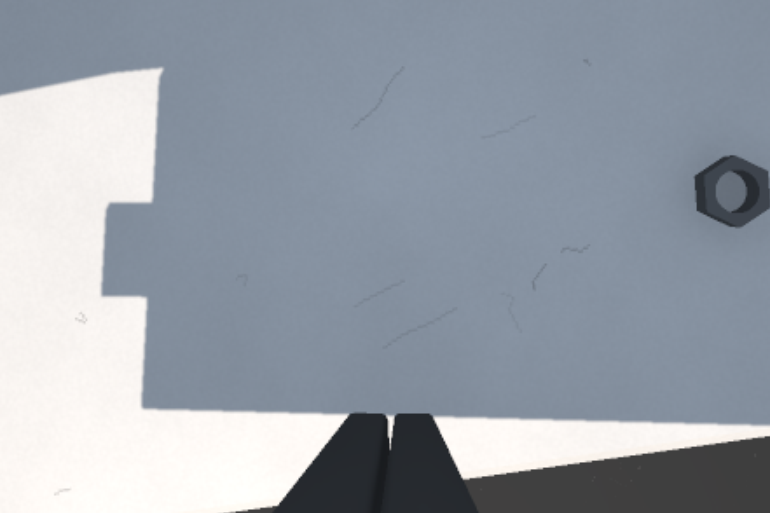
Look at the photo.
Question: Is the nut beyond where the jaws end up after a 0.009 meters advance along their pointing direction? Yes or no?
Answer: yes

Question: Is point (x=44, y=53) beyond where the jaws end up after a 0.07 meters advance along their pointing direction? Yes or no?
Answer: no

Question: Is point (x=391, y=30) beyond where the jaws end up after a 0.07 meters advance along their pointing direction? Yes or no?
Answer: no

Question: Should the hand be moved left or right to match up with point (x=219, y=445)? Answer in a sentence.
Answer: Relative to my fingers, point (x=219, y=445) is on my left.

